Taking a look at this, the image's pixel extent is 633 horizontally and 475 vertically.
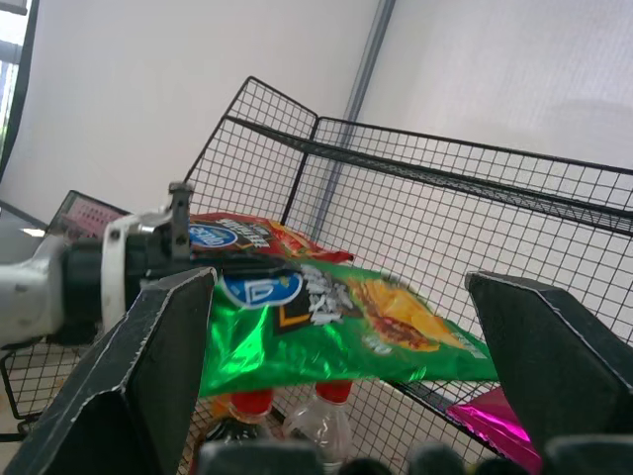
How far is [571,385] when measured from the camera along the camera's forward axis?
67 mm

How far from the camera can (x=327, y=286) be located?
249mm

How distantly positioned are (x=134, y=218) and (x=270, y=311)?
3.82 inches

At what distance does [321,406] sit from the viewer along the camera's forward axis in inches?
12.28

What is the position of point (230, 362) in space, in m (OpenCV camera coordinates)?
(-0.039, 0.058, 0.183)

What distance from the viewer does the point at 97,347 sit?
0.212 ft

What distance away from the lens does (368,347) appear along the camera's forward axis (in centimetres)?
20.7

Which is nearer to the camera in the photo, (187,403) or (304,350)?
(187,403)

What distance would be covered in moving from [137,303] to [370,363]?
14.8cm

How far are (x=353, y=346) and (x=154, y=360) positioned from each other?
0.150 meters

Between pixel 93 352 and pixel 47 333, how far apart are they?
0.576ft

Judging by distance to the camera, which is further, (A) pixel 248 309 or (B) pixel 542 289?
(A) pixel 248 309

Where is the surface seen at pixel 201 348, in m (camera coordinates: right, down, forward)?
(-0.026, 0.026, 0.091)

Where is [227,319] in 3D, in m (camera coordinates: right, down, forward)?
(-0.044, 0.040, 0.197)

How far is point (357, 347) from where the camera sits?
204mm

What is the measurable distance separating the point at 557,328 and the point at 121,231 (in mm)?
207

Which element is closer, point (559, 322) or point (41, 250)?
point (559, 322)

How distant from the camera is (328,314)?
222mm

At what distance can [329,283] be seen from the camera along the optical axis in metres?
0.254

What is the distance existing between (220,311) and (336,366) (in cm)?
6.5

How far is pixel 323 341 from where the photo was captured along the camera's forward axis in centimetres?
20.0
